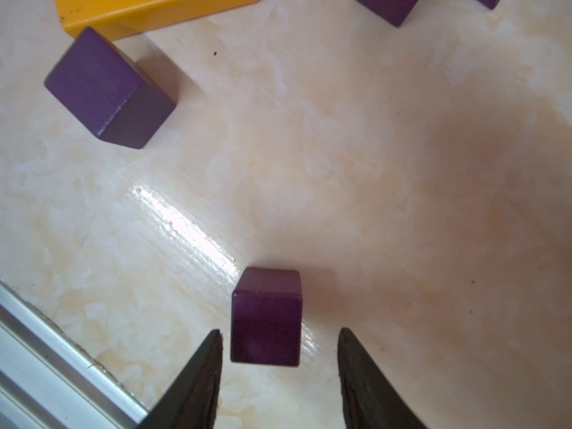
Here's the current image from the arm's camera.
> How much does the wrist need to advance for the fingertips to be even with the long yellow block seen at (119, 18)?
Roughly 7 cm ahead of the tips.
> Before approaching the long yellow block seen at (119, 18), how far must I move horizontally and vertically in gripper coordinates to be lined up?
Aligning the claw with the long yellow block seen at (119, 18) in gripper coordinates takes 7 cm left and 11 cm up.
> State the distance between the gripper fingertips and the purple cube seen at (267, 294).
The fingertips are 2 cm from the purple cube seen at (267, 294).
